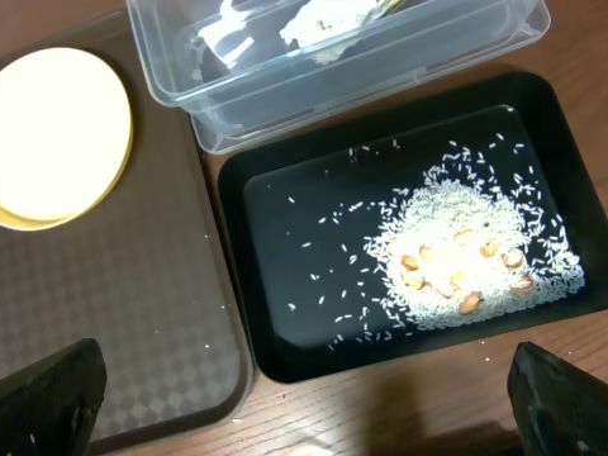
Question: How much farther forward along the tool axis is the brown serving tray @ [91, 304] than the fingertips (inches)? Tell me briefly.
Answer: Close to 9.4 inches.

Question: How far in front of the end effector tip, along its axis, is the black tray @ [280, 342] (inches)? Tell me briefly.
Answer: I'd say 7.8 inches.

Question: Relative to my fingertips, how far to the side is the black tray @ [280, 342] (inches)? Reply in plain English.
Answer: 0.7 inches to the left to line up with the black tray @ [280, 342].

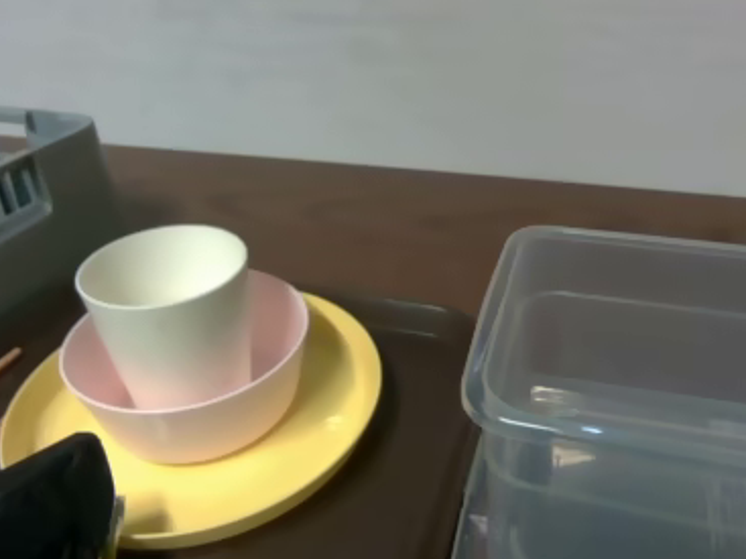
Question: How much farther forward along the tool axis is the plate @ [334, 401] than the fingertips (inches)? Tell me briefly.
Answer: Close to 8.2 inches.

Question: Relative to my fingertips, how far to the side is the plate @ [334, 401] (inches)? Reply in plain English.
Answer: 2.0 inches to the left to line up with the plate @ [334, 401].

